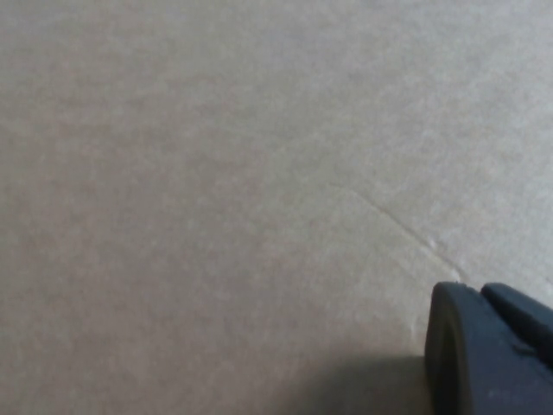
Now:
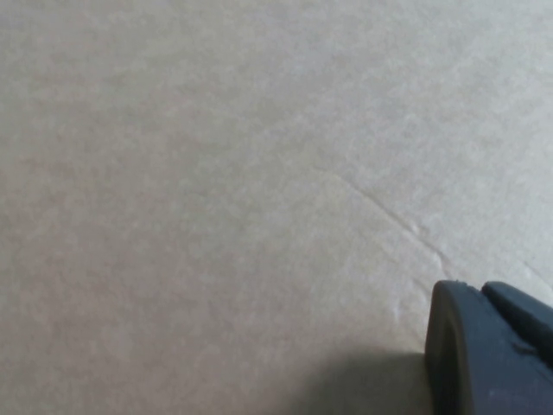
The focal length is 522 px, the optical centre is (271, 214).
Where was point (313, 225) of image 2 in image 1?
[328, 241]
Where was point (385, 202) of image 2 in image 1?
[402, 218]
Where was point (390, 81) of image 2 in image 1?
[407, 97]
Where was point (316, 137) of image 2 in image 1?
[332, 154]
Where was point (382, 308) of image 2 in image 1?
[398, 325]
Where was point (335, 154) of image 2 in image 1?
[351, 170]
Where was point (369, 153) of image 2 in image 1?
[385, 169]
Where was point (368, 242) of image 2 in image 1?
[384, 258]
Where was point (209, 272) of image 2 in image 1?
[225, 289]
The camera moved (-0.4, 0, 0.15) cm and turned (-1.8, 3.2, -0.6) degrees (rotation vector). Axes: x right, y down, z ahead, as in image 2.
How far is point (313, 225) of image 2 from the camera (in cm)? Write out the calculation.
In image 1: (328, 241)
Lens distortion: small
With the camera's turn undone = (328, 241) rotated by (1.8, -3.2, 0.6) degrees = (298, 225)
Parallax in x = 298 - 313 = -15 px
Pixels from centre = 298 - 271 = 27 px
Depth = (focal length * move right - pixels from centre * move ahead) / parallax = (522 * (-0.4) - 27 * 0.15) / (-15) = (-208.8 - 4.05) / (-15) = -212.85 / (-15) = 14.2 cm
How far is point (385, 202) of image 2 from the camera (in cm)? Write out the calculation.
In image 1: (402, 218)
Lens distortion: small
With the camera's turn undone = (402, 218) rotated by (1.8, -3.2, 0.6) degrees = (371, 203)
Parallax in x = 371 - 385 = -14 px
Pixels from centre = 371 - 271 = 100 px
Depth = (focal length * move right - pixels from centre * move ahead) / parallax = (522 * (-0.4) - 100 * 0.15) / (-14) = (-208.8 - 15) / (-14) = -223.8 / (-14) = 16.0 cm
